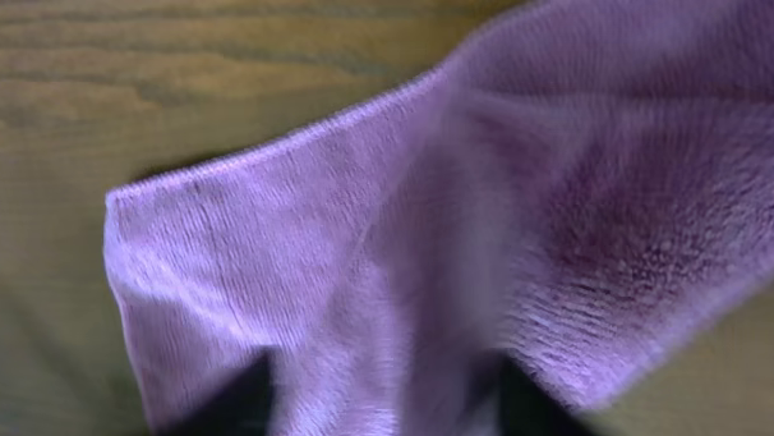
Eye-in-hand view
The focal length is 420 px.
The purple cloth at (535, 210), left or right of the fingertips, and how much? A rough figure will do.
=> Estimate: 0.05 m right.
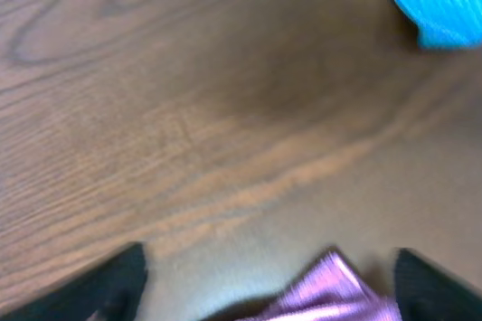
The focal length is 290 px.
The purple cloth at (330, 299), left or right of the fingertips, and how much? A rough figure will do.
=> Estimate: 0.05 m right.
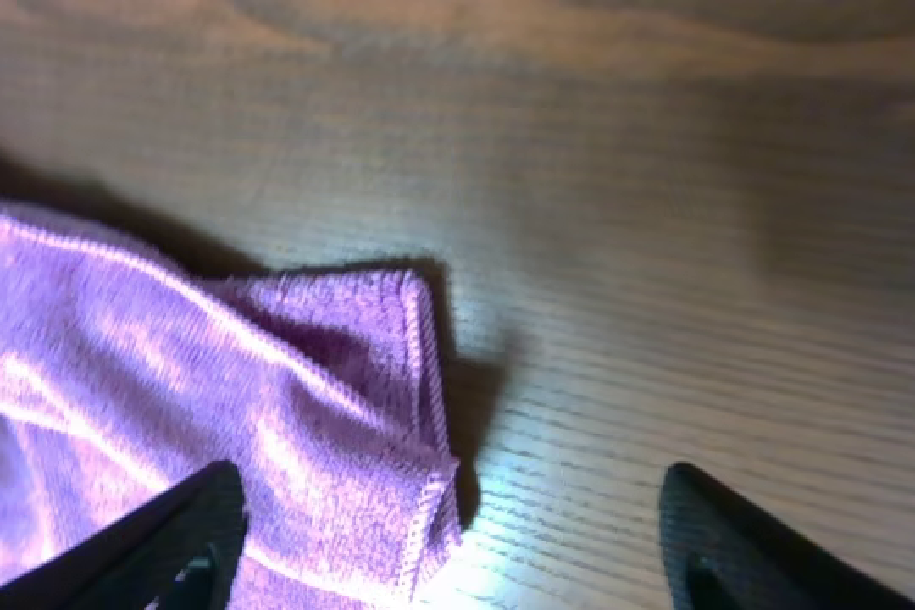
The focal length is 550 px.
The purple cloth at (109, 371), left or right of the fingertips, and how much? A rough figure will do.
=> Estimate: 0.12 m left.
